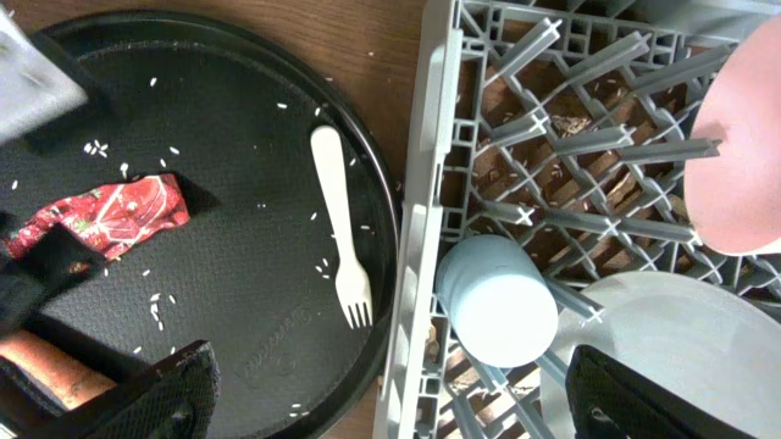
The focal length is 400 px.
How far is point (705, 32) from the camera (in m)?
0.297
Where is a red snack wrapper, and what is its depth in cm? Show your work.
Position in the image: (115, 215)
Edge pixels: (85, 194), (106, 258)
Size in the image = √((106 − 85)² + (258 − 194)²) = 67 px
Actual size ≈ 5.1 cm
Distance from the camera = focal length × actual size / size in the image = 400 × 5.1 / 67 = 30.4 cm
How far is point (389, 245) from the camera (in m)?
0.314
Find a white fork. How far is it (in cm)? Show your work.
Position in the image: (354, 290)
Edge pixels: (325, 125), (360, 327)
Size in the image = √((360 − 325)² + (327 − 125)²) = 205 px
Actual size ≈ 16.3 cm
Distance from the camera = focal length × actual size / size in the image = 400 × 16.3 / 205 = 31.8 cm
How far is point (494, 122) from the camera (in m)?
0.314
